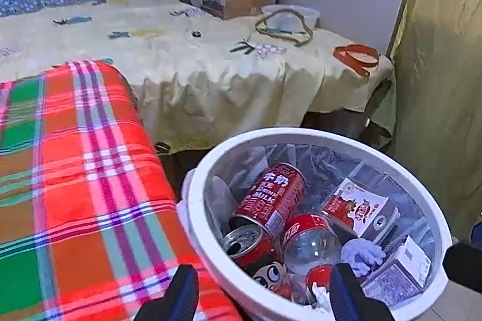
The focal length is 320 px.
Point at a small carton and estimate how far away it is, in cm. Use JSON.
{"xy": [361, 208], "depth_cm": 32.3}
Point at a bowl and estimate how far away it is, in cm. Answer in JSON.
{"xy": [288, 15], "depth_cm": 108.1}
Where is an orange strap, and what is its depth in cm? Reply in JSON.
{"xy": [358, 57], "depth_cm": 91.2}
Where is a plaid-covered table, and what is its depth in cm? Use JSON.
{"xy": [7, 205], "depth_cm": 20.3}
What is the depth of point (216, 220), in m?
0.304
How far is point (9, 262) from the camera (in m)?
0.169
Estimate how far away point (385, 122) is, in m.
1.067
